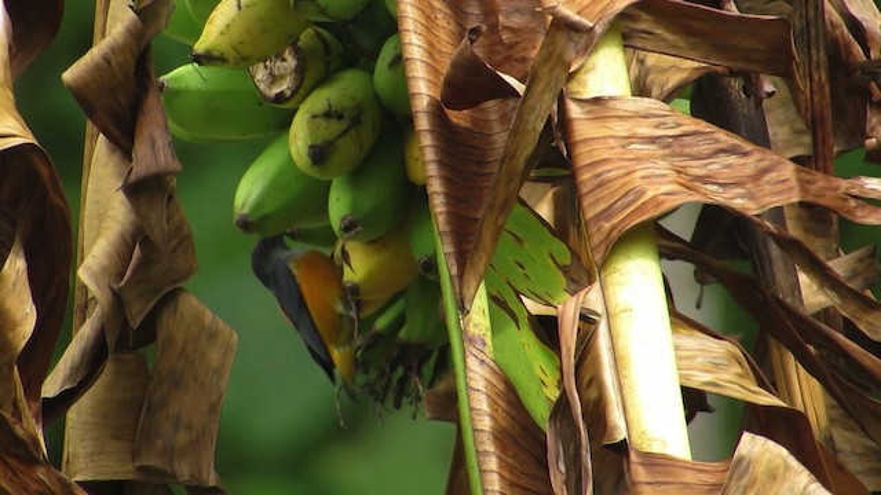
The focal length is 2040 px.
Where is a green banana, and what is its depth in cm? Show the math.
Location: (216, 106)
Edge pixels: (160, 91), (289, 123)
Span in the image = sqrt((289 - 160)^2 + (123 - 91)^2) = 133 px
Physical span ≈ 7.5 cm
Distance from the camera = focal length * physical span / span in the image = 2040 * 7.5 / 133 = 115.0 cm
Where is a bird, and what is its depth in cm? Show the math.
Location: (311, 303)
Edge pixels: (271, 237), (354, 391)
Span in the image = sqrt((354 - 271)^2 + (391 - 237)^2) = 175 px
Physical span ≈ 10.1 cm
Distance from the camera = focal length * physical span / span in the image = 2040 * 10.1 / 175 = 117.7 cm
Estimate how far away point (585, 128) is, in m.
0.832
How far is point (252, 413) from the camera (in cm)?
131.7
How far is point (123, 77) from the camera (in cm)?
93.7
